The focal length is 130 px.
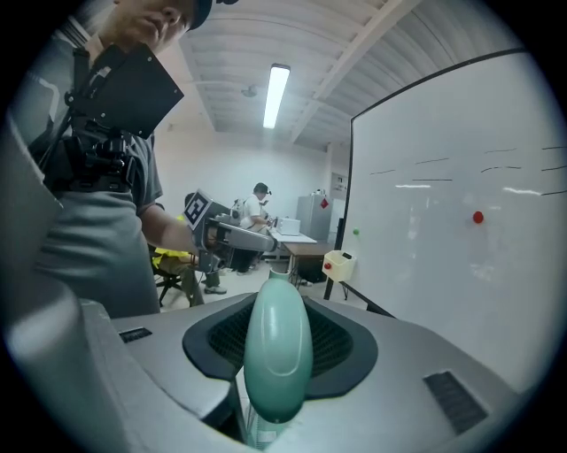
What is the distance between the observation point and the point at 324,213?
9.848 ft

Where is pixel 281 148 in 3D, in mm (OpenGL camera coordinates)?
(-2, 2007, -3356)

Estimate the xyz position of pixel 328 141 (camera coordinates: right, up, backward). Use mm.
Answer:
(1332, 2316, -3366)

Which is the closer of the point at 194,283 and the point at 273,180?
the point at 194,283

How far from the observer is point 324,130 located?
2.900m

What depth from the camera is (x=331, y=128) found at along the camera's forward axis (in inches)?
109.80

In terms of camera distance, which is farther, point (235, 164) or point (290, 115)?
point (235, 164)

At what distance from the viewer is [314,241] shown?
224.7cm

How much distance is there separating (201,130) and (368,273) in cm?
435.4

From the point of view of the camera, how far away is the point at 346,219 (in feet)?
2.448

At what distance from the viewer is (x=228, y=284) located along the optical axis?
2167 millimetres

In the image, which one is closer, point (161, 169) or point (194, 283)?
point (194, 283)

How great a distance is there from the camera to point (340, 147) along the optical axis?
3.520 meters

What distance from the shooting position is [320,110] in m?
2.210

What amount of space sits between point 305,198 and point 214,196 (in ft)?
7.334

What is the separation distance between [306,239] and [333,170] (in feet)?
7.731

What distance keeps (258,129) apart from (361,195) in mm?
3556

